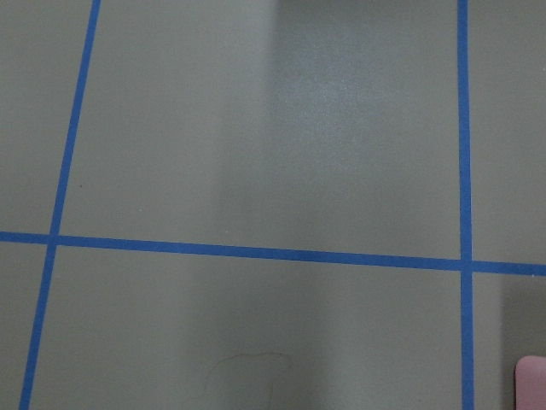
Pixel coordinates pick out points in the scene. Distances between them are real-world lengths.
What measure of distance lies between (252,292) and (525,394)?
9.72 inches

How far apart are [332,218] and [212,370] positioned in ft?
0.585

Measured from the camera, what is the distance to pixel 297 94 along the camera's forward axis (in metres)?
0.404

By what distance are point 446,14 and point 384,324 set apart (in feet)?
1.036

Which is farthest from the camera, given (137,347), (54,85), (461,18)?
(54,85)

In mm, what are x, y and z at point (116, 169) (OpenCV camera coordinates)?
(-163, -35, 409)

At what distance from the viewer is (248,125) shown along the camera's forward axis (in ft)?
1.323

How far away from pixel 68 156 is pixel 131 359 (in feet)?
0.714

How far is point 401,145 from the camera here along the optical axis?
383 millimetres

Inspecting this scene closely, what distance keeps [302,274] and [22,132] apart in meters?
0.338

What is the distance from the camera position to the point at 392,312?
355 mm

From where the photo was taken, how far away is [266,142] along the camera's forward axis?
1.306 feet

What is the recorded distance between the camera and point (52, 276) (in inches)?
15.45

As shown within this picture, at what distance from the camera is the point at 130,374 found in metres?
0.365

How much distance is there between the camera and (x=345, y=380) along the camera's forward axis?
348 millimetres

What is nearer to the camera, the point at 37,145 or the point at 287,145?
the point at 287,145

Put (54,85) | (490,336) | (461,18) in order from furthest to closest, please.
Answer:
(54,85), (461,18), (490,336)

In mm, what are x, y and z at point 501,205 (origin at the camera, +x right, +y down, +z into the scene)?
(209, 2, 363)

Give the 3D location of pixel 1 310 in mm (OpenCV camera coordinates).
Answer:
(-271, 106, 390)

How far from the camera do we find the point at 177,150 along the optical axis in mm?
406

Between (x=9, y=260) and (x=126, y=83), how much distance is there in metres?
0.219

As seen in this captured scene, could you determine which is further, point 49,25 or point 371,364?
point 49,25
